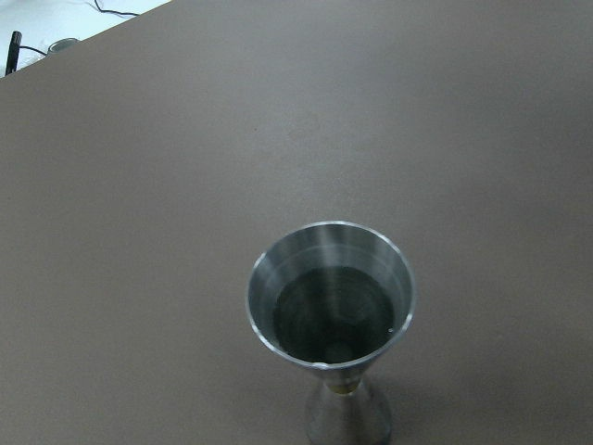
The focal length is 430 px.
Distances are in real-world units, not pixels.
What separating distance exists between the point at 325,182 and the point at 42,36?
0.792 meters

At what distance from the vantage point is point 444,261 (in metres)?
0.259

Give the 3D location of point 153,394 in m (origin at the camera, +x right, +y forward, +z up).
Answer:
(-0.076, 0.228, -0.090)

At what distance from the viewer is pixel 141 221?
0.314 metres

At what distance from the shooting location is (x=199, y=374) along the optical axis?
9.15 inches

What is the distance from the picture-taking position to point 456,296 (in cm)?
24.3

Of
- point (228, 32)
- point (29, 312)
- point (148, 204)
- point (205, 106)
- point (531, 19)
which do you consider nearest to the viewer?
point (29, 312)

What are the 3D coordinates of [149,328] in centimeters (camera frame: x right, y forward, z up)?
(-8.7, 25.5, -6.1)

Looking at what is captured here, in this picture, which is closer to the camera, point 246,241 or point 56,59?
point 246,241

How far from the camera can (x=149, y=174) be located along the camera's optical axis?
0.347 m

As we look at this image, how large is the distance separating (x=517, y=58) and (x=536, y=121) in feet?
0.303

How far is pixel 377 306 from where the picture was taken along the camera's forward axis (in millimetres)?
141

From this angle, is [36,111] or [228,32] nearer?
[36,111]

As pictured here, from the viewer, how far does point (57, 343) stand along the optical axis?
0.256m

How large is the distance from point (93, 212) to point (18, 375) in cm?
12.5

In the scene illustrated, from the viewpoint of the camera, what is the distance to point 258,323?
12.2 cm

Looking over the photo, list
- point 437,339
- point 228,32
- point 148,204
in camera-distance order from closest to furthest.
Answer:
point 437,339, point 148,204, point 228,32

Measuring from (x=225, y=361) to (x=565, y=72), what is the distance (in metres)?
0.360

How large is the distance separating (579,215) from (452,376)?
0.139 m

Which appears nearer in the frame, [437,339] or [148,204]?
[437,339]

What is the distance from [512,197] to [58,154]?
36.9 centimetres

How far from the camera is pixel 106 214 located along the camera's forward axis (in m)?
0.323

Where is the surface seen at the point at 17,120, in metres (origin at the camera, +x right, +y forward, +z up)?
(-0.279, 0.428, 0.104)
